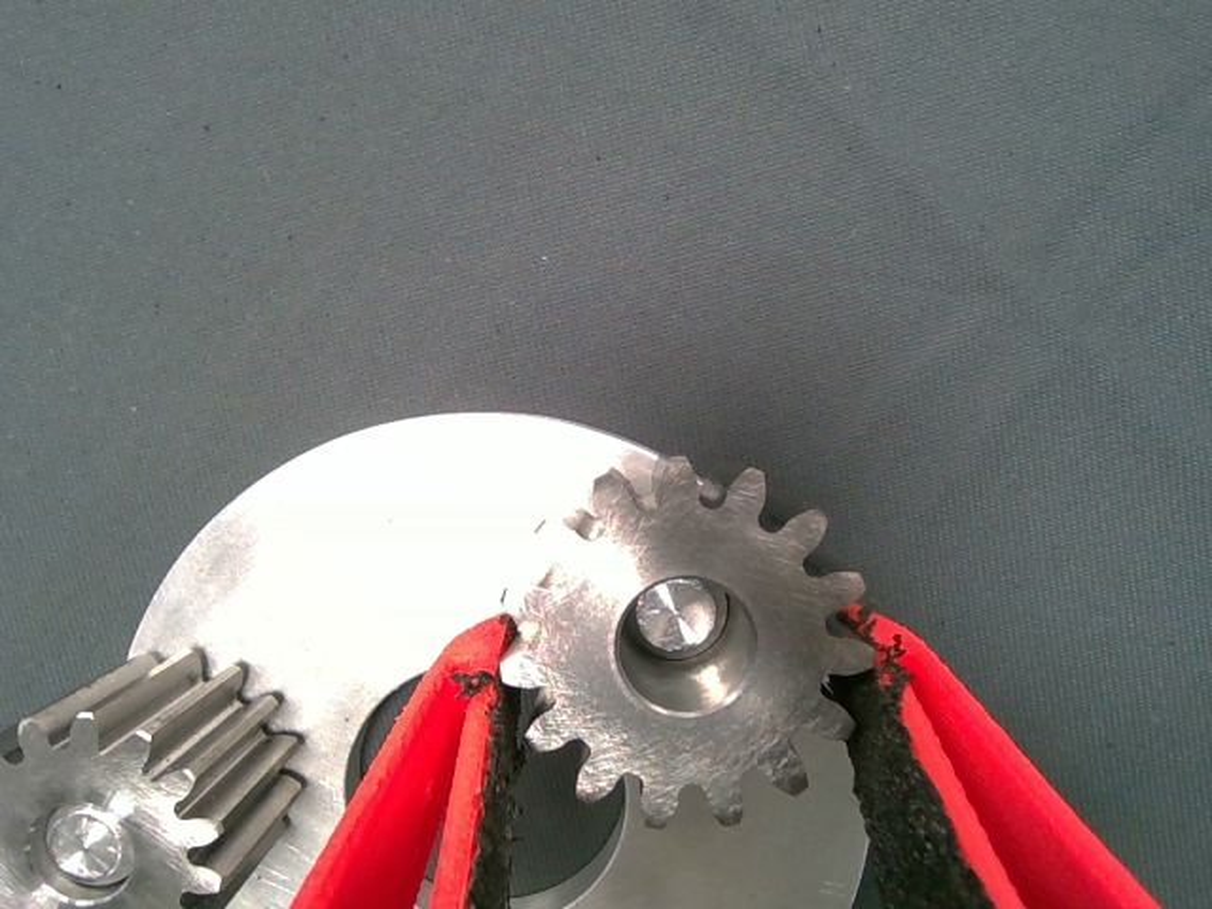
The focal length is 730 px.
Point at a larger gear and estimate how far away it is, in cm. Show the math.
Location: (701, 714)
Endpoints: (517, 618), (856, 671)
Size in the image = √((856 - 517)² + (671 - 618)²) = 343 px
Physical size ≈ 3.7 cm
Depth = focal length · physical size / size in the image = 730 · 3.7 / 343 = 7.9 cm
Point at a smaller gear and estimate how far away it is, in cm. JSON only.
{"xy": [144, 786], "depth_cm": 10.4}
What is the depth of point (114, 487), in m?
0.134
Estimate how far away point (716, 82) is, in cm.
12.4
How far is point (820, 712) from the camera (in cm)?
7.8
